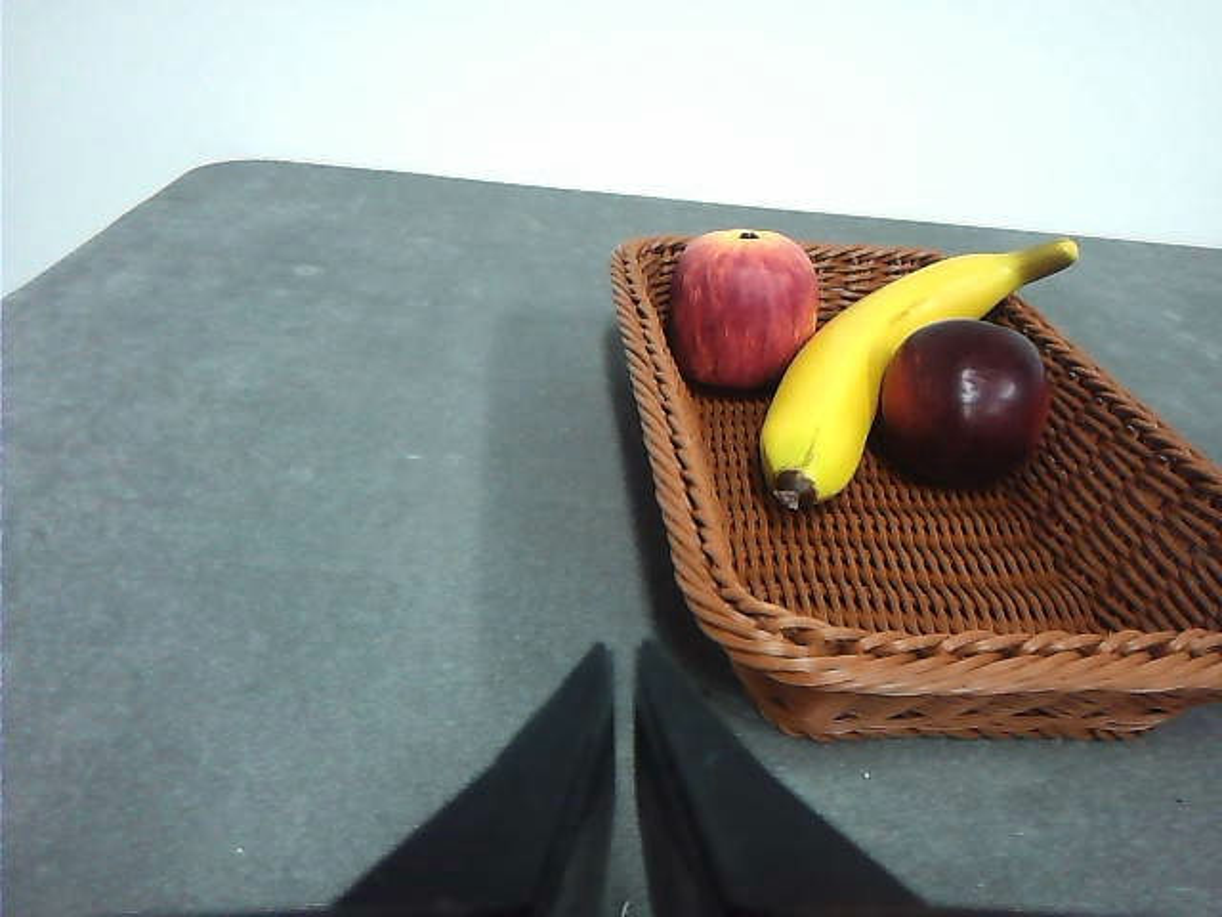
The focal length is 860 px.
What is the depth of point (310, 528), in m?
0.317
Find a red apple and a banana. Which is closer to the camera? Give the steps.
Red apple: at (745, 295), depth ≈ 37.6 cm
Banana: at (825, 402), depth ≈ 33.8 cm
Depths: 33.8 < 37.6
Closer to the camera: banana
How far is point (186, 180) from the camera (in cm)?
62.2
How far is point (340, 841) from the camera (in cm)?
21.9
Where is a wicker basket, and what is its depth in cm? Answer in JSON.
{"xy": [1041, 602], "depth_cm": 30.9}
